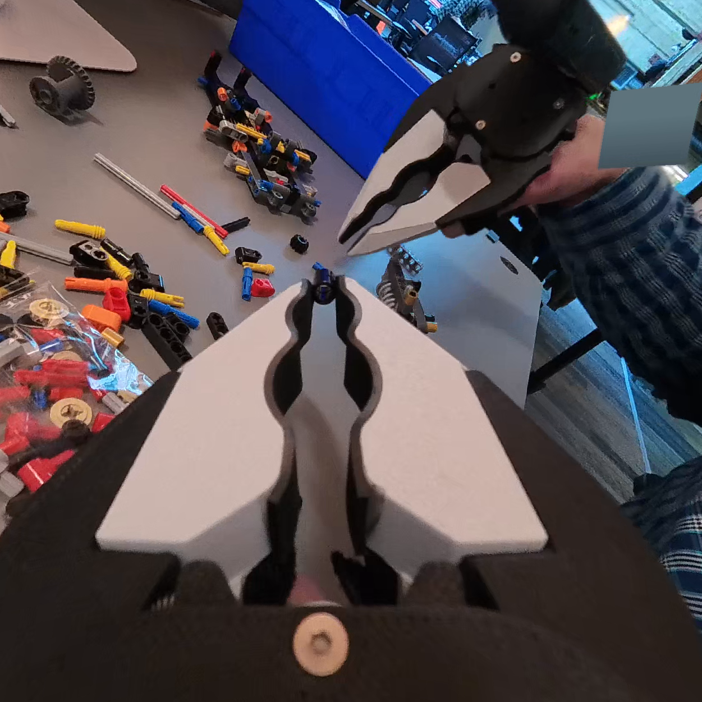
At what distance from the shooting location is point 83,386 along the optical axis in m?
0.157

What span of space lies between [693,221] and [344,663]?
42.0 cm

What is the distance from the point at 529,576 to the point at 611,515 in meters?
0.018

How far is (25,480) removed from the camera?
0.422 ft

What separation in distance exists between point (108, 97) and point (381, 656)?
36.0cm

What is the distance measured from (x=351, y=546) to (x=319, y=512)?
0.063ft

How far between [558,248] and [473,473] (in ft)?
1.165

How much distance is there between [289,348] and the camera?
0.331 feet

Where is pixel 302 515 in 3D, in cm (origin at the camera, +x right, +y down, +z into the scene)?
(-2.1, 6.7, 18.8)

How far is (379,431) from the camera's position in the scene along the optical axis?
3.21 inches

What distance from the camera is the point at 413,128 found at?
0.958ft

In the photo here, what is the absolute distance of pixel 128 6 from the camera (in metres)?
0.411

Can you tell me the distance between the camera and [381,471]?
2.93 inches

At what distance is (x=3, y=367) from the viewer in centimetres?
13.8

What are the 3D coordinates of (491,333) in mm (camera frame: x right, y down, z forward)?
(136, -18, 452)

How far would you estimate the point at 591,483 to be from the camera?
0.245ft

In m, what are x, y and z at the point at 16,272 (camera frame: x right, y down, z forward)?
(-0.127, -0.030, 0.162)
